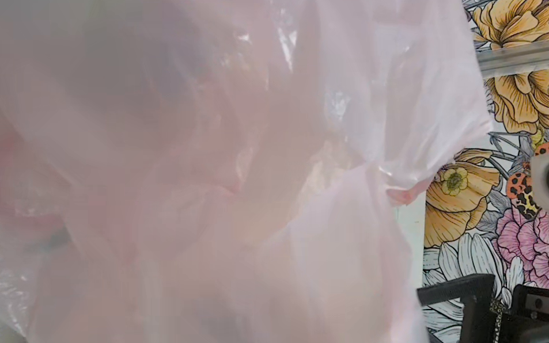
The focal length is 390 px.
Operator: I want to know how far pixel (506, 77) is from the camera. [cm] Just the number.
Robot: 75.8
Operator: Find the depth of pixel (530, 22). [cm] Just the number.
Robot: 65.0
Operator: If I'm looking through this camera, how far away is pixel (517, 278)? [cm] Just the number.
Robot: 66.0
Operator: What's the depth to pixel (469, 181)? [cm] Just the number.
Robot: 76.3
